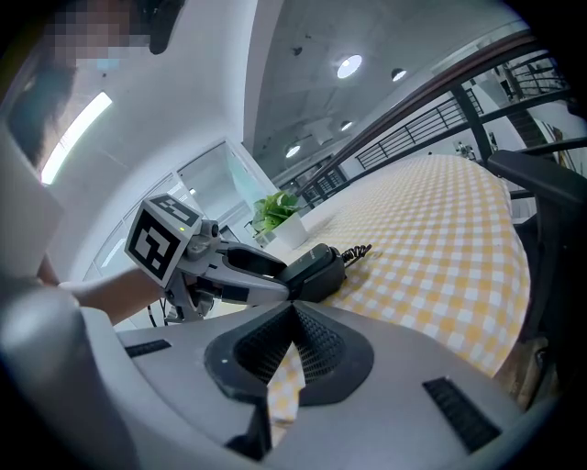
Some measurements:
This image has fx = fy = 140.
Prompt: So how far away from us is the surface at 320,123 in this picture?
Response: 387.1 centimeters

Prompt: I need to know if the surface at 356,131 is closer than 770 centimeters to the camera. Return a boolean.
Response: True

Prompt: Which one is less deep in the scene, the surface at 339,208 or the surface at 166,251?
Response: The surface at 166,251

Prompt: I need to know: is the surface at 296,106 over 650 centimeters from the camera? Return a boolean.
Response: False

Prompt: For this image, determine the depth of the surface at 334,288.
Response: 16.8 centimeters

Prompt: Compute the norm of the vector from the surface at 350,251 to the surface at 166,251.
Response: 21.9 centimeters

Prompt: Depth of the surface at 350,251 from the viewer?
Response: 19.2 centimeters

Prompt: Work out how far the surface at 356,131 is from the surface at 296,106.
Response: 324.0 centimeters

